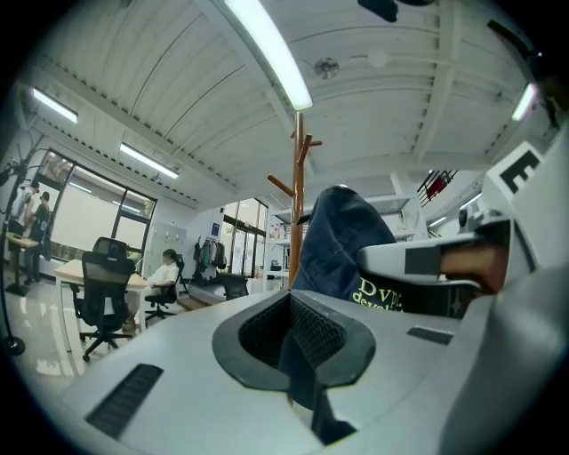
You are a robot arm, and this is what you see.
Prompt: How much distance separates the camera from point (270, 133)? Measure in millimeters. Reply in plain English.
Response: In camera coordinates, point (270, 133) has a depth of 1615 millimeters.

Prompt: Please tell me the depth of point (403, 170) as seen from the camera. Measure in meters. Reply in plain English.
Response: The depth of point (403, 170) is 1.600 meters.

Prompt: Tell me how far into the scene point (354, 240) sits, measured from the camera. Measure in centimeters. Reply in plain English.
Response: The range from the camera to point (354, 240) is 12.6 centimeters.

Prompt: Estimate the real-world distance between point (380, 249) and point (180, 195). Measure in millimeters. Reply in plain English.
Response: Taking depth into account, point (380, 249) and point (180, 195) are 4490 millimeters apart.

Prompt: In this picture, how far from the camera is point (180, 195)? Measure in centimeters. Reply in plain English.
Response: From the viewpoint of this photo, point (180, 195) is 321.4 centimeters away.

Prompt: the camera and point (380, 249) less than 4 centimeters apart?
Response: No

